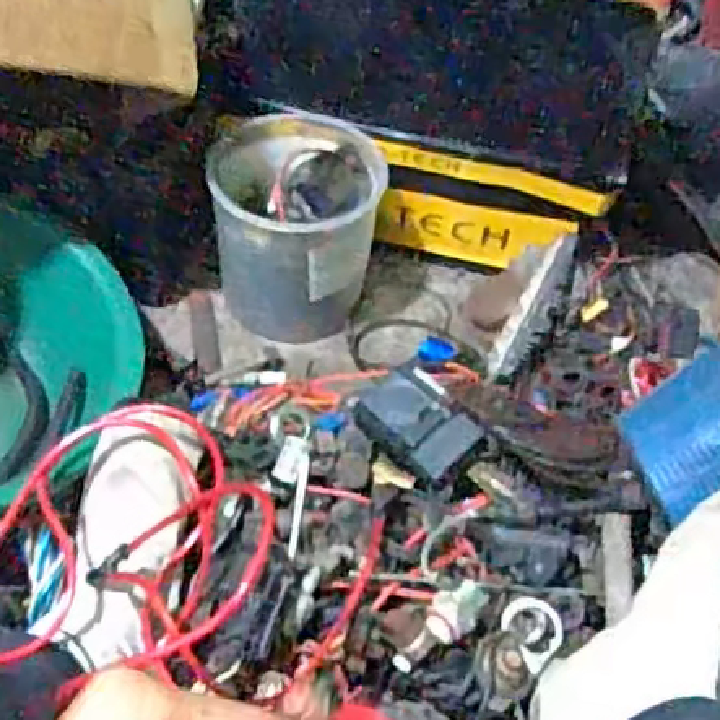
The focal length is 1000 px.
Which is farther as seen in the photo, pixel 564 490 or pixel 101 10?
pixel 564 490

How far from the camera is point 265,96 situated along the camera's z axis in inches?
37.18

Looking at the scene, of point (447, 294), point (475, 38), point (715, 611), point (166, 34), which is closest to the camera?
point (715, 611)

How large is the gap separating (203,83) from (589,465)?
49.1cm

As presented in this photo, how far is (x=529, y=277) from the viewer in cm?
101.2

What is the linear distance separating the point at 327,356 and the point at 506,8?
37.5cm

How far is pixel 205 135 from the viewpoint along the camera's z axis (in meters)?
0.936

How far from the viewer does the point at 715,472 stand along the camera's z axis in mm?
742

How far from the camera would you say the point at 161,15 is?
783 millimetres

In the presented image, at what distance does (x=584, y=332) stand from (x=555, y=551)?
0.261 m

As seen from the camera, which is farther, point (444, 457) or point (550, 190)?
point (550, 190)

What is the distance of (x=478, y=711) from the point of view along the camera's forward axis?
71.5cm

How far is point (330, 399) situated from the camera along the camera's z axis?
914 mm

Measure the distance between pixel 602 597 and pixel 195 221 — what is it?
50.0 cm

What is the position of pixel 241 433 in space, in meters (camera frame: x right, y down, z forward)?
(-0.103, 0.063, 0.860)

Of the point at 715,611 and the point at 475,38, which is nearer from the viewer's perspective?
the point at 715,611

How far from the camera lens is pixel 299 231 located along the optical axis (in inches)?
35.72

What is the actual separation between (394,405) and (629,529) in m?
0.210

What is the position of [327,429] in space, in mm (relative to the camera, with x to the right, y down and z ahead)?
(-29, 61, 884)

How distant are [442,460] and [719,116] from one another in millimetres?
490

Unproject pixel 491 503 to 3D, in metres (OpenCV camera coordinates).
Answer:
(0.107, 0.116, 0.831)

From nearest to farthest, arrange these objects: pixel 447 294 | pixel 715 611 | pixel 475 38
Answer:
pixel 715 611
pixel 475 38
pixel 447 294

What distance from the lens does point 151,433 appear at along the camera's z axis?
2.367 ft
